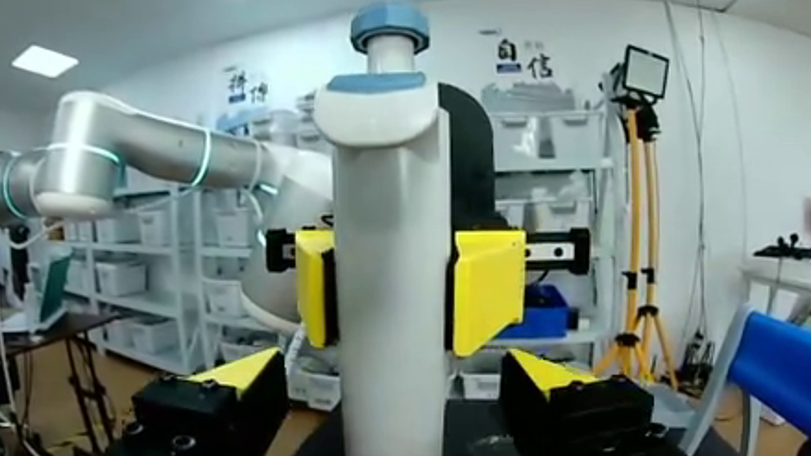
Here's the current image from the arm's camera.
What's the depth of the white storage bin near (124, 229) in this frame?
2505 millimetres
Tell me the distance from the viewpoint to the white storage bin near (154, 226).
2255 millimetres
